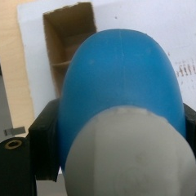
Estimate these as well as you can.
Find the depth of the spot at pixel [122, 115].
2.3 inches
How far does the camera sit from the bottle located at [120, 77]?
2.6 inches
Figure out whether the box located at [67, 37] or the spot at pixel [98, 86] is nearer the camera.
The spot at pixel [98, 86]
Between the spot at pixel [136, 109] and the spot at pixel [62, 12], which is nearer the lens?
The spot at pixel [136, 109]
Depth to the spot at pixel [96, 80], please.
2.6 inches
